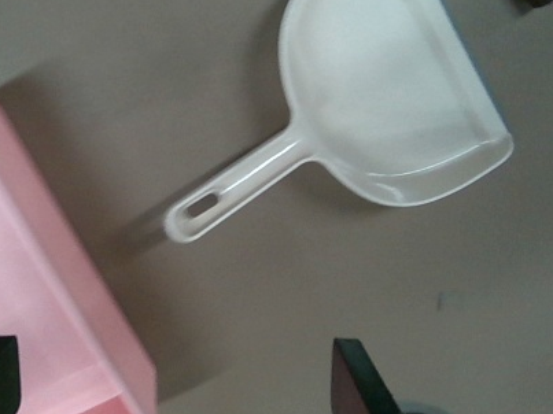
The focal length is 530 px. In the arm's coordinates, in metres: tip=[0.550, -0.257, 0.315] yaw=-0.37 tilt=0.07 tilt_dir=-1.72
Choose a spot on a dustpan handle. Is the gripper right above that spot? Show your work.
Dustpan handle: pixel (224, 193)
Spot straight below the gripper: (190, 199)
Gap right in the picture ~ 0.027 m
Gap up in the picture ~ 0.003 m
Picture right, in the arm's axes = (cos(yaw), sin(yaw)) = (cos(-0.37), sin(-0.37)) = (0.932, -0.362)
Picture up, in the arm's axes = (-sin(yaw), cos(yaw)) = (0.362, 0.932)
Move = gap right * picture right + gap up * picture up = 0.027 * (0.932, -0.362) + 0.003 * (0.362, 0.932) = (0.026, -0.007) m
Target = tip + move = (0.550, -0.257) + (0.026, -0.007) = (0.576, -0.264) m
Distance to move = sqrt(0.026**2 + (-0.007)**2) = 0.027 m
Lined up (within 0.02 m)? 0.027 >= 0.02, so no
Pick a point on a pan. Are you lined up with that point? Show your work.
Pan: pixel (391, 107)
Spot straight below the gripper: (190, 199)
Gap right in the picture ~ 0.179 m
Gap up in the picture ~ 0.062 m
Picture right, in the arm's axes = (cos(yaw), sin(yaw)) = (cos(-0.37), sin(-0.37)) = (0.932, -0.362)
Picture up, in the arm's axes = (-sin(yaw), cos(yaw)) = (0.362, 0.932)
Move = gap right * picture right + gap up * picture up = 0.179 * (0.932, -0.362) + 0.062 * (0.362, 0.932) = (0.189, -0.007) m
Target = tip + move = (0.550, -0.257) + (0.189, -0.007) = (0.739, -0.264) m
Distance to move = sqrt(0.189**2 + (-0.007)**2) = 0.189 m
Lined up (within 0.02 m)? 0.189 >= 0.02, so no
